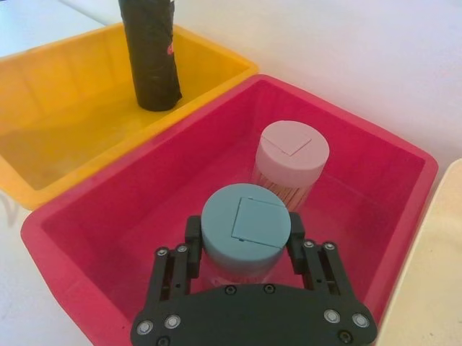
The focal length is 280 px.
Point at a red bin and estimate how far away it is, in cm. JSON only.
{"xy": [375, 215], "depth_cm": 26.1}
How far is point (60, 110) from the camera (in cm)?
31.1
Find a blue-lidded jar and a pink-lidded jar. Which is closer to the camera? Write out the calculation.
Blue-lidded jar: pixel (245, 233), depth ≈ 14.9 cm
Pink-lidded jar: pixel (291, 158), depth ≈ 19.1 cm
Comparison: 14.9 < 19.1
Answer: blue-lidded jar
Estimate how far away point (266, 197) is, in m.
0.162
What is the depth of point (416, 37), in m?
0.231
